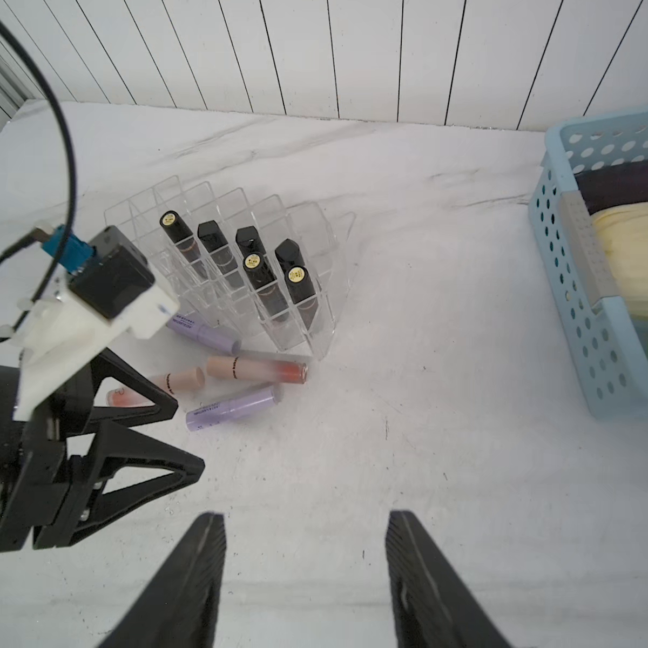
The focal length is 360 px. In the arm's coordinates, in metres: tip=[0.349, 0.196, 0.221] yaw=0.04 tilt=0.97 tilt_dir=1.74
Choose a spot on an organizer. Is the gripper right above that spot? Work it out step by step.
Organizer: at (322, 224)
Going straight down, the gripper lands at: (355, 533)
Error right in the picture ~ -0.018 m
Error up in the picture ~ 0.275 m
Picture right, in the arm's axes = (cos(yaw), sin(yaw)) = (cos(0.04), sin(0.04)) = (0.999, 0.040)
Picture up, in the arm's axes = (-sin(yaw), cos(yaw)) = (-0.040, 0.999)
Move = error right * picture right + error up * picture up = -0.018 * (0.999, 0.040) + 0.275 * (-0.040, 0.999) = (-0.029, 0.274) m
New position = tip + move = (0.349, 0.196) + (-0.029, 0.274) = (0.320, 0.470) m
Distance to move = sqrt((-0.029)**2 + 0.274**2) = 0.276 m
Lined up (within 0.02 m)? 0.276 >= 0.02, so no
